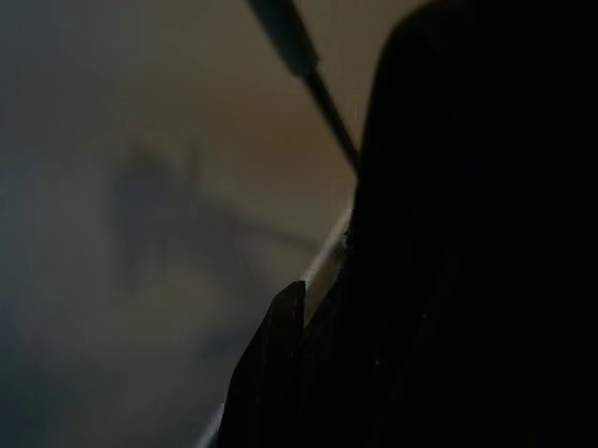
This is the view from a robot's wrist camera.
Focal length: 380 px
Measured from the camera, the closer of the spot at pixel (x=113, y=177) and the spot at pixel (x=238, y=196) is the spot at pixel (x=113, y=177).
In camera coordinates, the spot at pixel (x=92, y=215) has a depth of 415 millimetres.
From the viewpoint of this photo, the spot at pixel (x=177, y=256) is 542 millimetres away.
